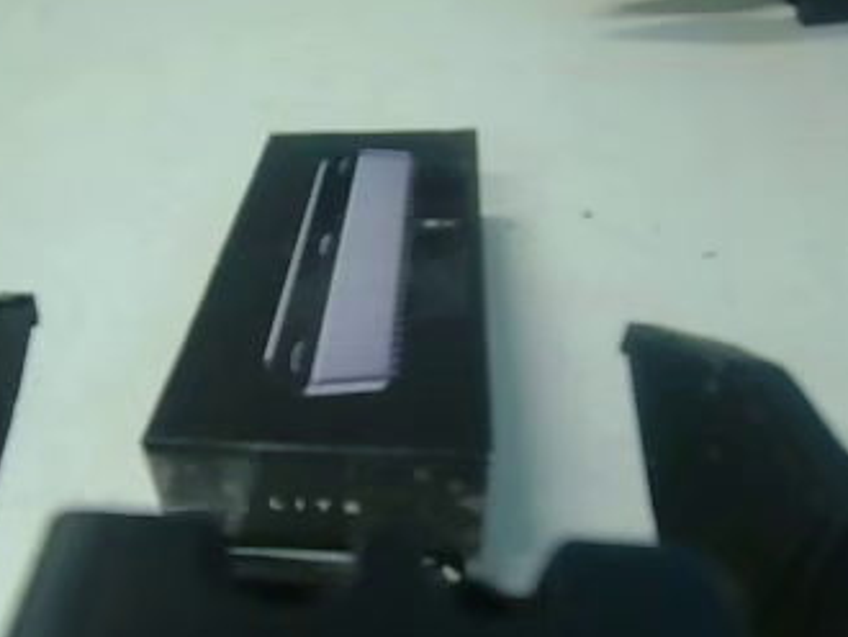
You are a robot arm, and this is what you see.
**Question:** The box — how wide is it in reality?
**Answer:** approximately 53 millimeters

